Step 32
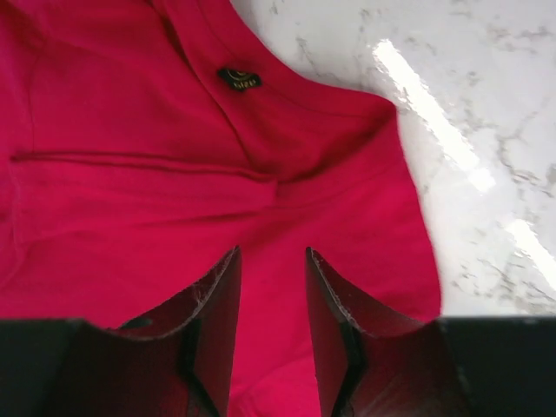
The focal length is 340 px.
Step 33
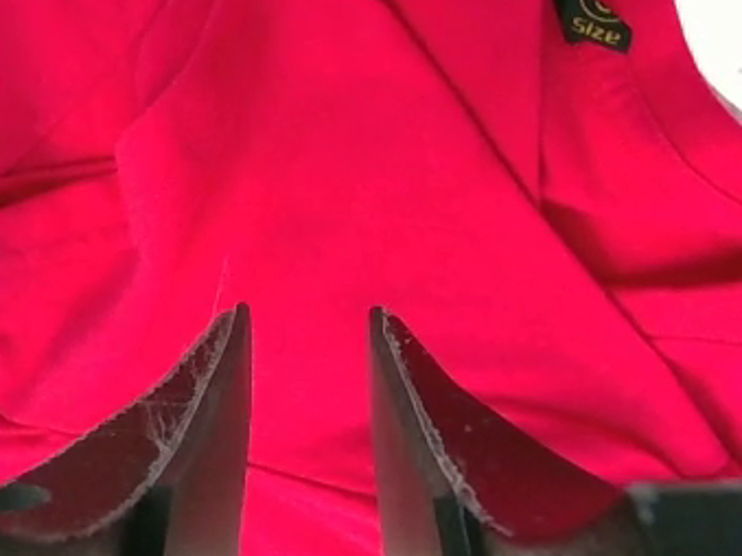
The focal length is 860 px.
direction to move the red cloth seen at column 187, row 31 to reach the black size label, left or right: right
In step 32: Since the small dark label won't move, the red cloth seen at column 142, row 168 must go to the right in the image to meet it.
